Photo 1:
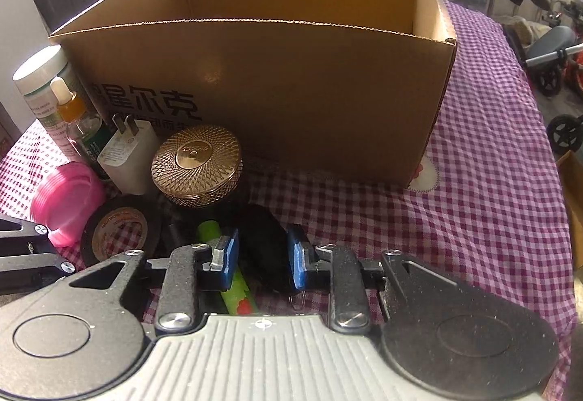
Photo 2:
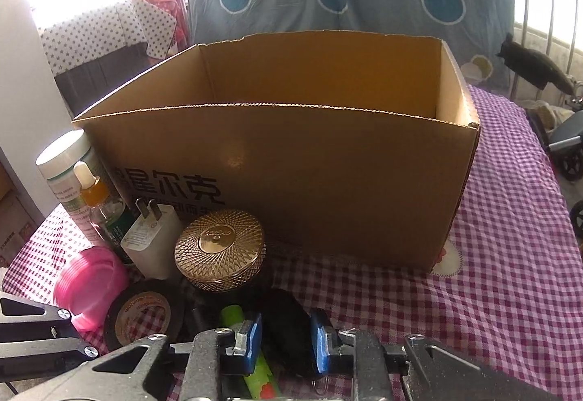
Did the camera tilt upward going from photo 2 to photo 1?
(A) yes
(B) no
(B) no
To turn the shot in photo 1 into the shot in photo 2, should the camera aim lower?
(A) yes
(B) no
(B) no
